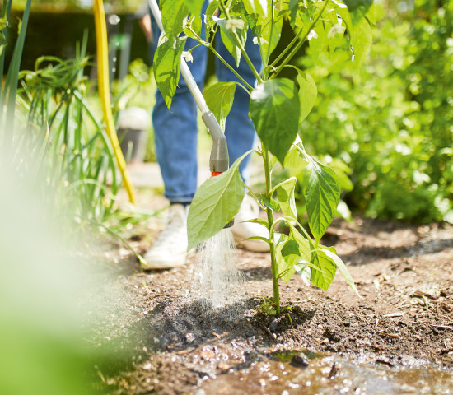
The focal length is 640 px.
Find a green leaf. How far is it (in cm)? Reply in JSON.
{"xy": [215, 204], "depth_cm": 124.7}
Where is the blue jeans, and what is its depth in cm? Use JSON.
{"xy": [185, 120], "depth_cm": 185.1}
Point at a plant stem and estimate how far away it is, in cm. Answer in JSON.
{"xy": [271, 230], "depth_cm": 134.4}
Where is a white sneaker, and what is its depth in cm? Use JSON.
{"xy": [170, 242], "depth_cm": 178.9}
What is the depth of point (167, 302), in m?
1.48
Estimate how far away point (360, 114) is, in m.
2.43
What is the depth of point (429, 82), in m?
2.17
